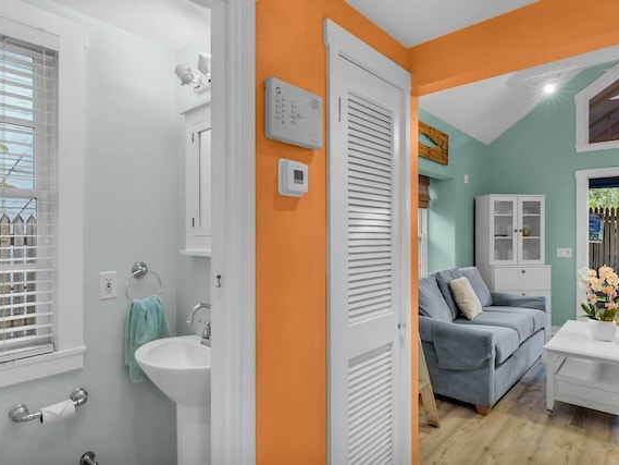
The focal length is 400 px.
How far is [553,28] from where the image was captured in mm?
1565

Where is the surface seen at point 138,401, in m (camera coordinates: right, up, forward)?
(-0.87, -0.86, 2.04)

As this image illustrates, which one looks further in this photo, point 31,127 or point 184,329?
point 184,329

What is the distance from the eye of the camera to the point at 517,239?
16.6 feet

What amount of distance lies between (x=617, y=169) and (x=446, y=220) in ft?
7.02

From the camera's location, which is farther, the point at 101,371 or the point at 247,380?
the point at 101,371

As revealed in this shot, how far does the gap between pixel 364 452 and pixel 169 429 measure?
1099 mm

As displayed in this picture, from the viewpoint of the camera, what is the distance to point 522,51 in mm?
1635

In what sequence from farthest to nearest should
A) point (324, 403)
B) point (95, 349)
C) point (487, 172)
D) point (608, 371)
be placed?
point (487, 172) > point (608, 371) > point (95, 349) > point (324, 403)

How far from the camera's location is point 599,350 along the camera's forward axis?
286 cm

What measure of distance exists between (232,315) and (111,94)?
4.51 feet

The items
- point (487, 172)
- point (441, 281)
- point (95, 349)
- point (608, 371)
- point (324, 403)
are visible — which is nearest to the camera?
point (324, 403)

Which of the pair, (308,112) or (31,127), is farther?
(31,127)

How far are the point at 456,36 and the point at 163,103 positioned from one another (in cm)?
150

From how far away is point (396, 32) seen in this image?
1.83 m

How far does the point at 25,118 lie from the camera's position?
1709 mm

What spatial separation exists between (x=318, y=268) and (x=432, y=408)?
187 centimetres

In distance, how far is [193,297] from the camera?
212 centimetres

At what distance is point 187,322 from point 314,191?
109cm

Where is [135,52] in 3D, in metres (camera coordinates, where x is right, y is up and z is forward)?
(-0.88, 0.90, 2.00)

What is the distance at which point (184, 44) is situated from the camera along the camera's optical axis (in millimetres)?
2109

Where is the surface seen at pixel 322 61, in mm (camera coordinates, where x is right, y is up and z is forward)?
(49, 643, 1502)

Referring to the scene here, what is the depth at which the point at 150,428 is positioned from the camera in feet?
6.83
